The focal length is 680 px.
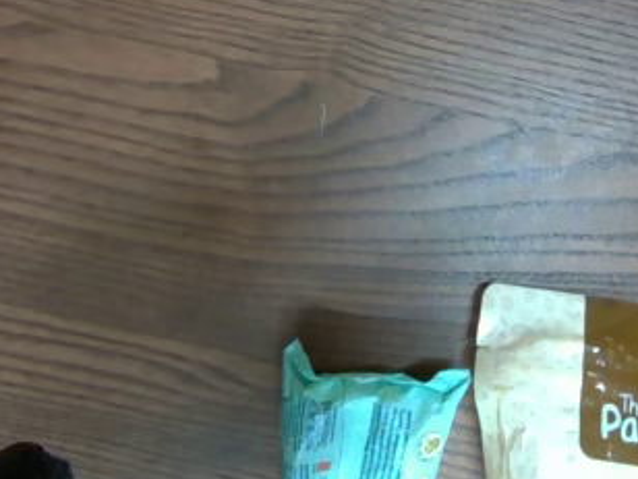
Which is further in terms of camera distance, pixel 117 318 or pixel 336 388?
pixel 117 318

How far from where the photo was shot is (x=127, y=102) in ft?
0.974

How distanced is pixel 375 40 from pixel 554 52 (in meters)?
0.077

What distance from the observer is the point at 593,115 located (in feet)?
0.925

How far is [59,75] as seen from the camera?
0.299 meters

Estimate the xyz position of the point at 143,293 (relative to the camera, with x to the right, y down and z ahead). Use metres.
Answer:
(-0.075, 0.023, 0.301)

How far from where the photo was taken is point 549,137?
0.931ft

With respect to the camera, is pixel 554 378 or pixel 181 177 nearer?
pixel 554 378

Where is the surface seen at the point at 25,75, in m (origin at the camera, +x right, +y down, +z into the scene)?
(-0.124, -0.070, 0.300)

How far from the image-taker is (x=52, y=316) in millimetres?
305

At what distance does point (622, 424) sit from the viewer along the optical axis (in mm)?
259

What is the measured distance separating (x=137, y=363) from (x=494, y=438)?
6.18 inches

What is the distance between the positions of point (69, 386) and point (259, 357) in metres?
0.085

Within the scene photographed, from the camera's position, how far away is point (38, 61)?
299 mm

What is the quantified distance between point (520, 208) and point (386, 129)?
0.068m

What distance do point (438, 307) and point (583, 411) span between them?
2.89 inches

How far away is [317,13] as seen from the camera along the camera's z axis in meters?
0.289

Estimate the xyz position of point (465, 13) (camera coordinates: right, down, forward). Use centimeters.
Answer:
(6.3, -9.7, 28.4)

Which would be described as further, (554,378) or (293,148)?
(293,148)

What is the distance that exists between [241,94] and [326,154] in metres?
0.044

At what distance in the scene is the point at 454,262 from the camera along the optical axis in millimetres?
290
